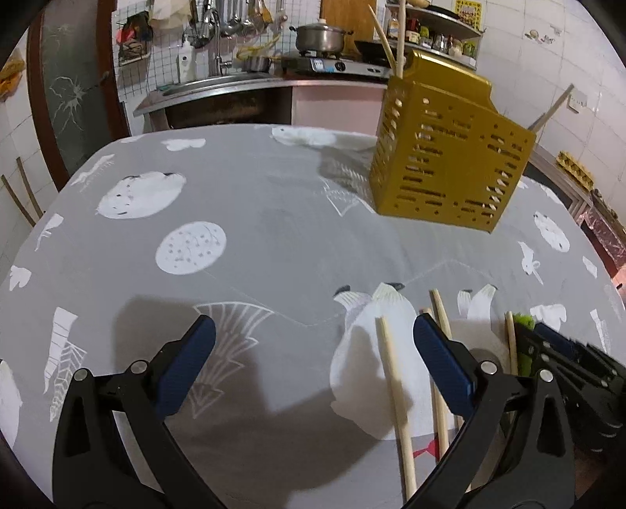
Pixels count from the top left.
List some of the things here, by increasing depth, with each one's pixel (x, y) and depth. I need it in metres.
- wooden chopstick: [441, 407], 0.107 m
- wooden chopstick: [399, 410], 0.109 m
- wooden chopstick: [443, 322], 0.146 m
- yellow perforated basket: [444, 153], 0.175 m
- metal sink: [198, 85], 0.750 m
- gas stove: [305, 64], 0.838 m
- black frying pan: [373, 53], 0.994 m

